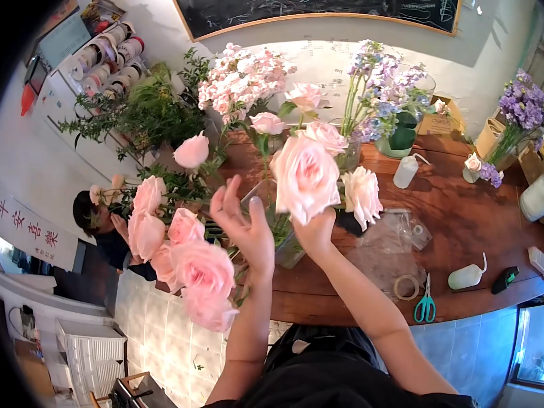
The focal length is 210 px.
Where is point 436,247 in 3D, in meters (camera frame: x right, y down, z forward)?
(0.600, 0.156, 0.582)

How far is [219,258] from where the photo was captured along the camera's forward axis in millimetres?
206

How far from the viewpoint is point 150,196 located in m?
0.302

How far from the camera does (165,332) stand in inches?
60.79

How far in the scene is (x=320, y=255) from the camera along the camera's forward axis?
0.334 metres

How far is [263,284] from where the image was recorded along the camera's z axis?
31.4cm

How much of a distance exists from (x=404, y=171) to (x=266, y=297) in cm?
65.4

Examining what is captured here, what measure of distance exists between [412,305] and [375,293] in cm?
39.5

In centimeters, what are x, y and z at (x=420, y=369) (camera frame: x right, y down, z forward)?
(20.7, 24.3, 17.2)

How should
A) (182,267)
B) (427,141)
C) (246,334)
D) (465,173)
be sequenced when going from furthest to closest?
(427,141), (465,173), (246,334), (182,267)

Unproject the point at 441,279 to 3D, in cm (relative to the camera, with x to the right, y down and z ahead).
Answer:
(59.6, 26.5, 52.5)

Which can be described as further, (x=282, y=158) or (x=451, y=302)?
(x=451, y=302)

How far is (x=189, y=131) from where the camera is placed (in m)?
0.752

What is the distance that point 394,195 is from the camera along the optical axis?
709 millimetres

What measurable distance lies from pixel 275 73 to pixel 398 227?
700 millimetres

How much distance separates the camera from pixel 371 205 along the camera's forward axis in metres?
0.269

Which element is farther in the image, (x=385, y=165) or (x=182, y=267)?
(x=385, y=165)

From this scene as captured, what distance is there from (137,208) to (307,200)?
285 millimetres

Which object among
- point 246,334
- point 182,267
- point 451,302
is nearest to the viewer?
point 182,267

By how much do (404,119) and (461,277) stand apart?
1.965 feet

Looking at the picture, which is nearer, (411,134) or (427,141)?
(411,134)

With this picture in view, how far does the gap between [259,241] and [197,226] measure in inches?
3.62

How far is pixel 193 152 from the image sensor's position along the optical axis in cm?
30.7
